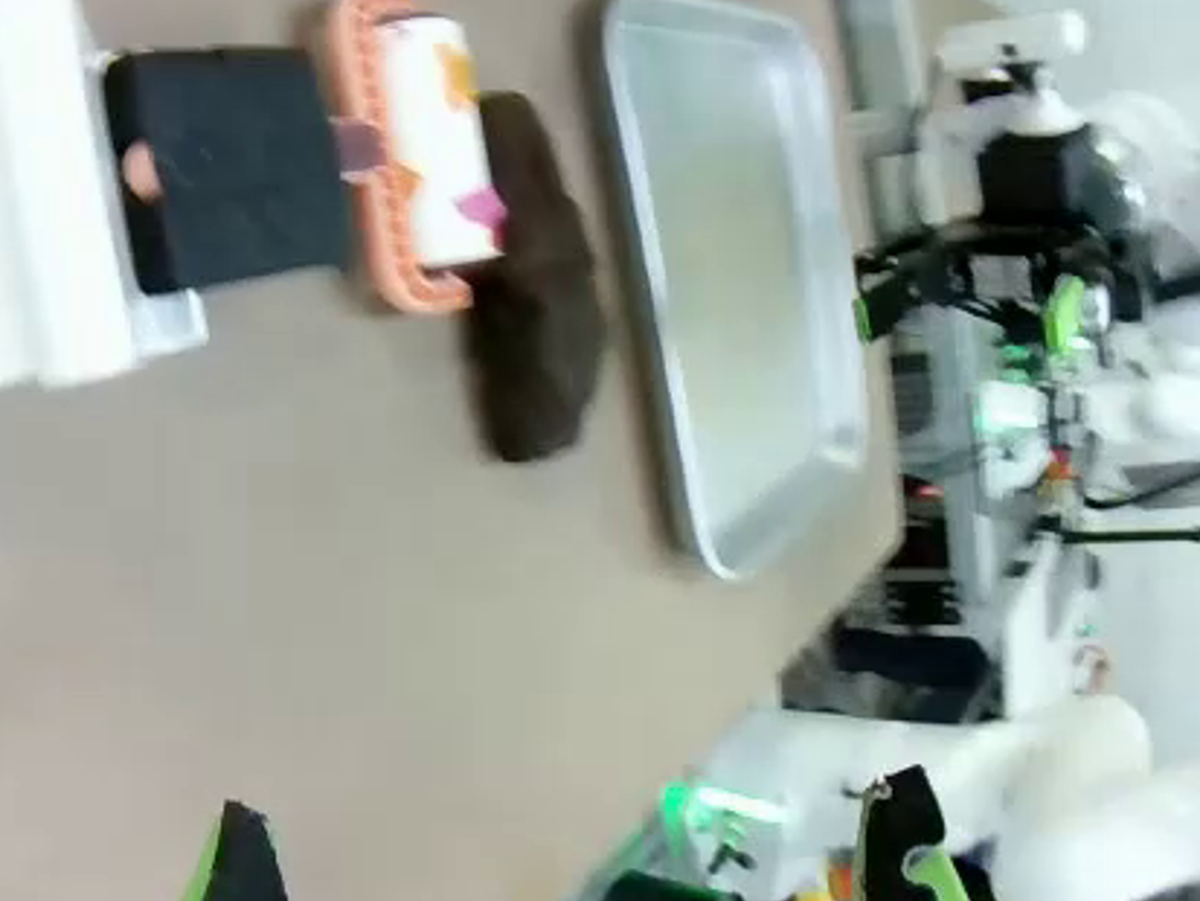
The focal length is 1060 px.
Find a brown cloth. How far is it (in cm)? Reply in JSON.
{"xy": [533, 324], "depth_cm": 46.4}
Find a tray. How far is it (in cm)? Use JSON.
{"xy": [716, 82], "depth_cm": 67.8}
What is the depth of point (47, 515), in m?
0.326
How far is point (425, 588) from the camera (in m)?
0.461
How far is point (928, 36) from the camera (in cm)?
182.6
